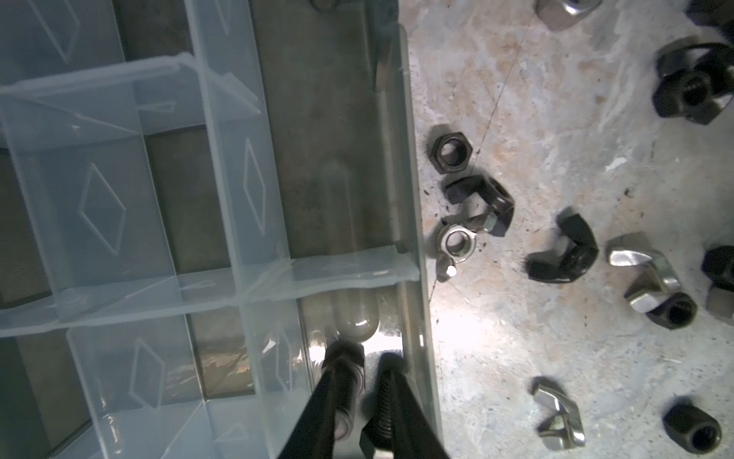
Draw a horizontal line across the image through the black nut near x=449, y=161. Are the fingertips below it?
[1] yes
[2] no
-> [1]
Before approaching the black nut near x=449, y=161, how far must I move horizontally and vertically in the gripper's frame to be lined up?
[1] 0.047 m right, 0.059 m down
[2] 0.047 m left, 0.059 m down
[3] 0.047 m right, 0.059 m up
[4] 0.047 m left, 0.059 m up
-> [3]
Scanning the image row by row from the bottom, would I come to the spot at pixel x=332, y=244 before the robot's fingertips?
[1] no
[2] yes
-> [1]
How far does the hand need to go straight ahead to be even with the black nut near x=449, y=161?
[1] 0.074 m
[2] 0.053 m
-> [1]
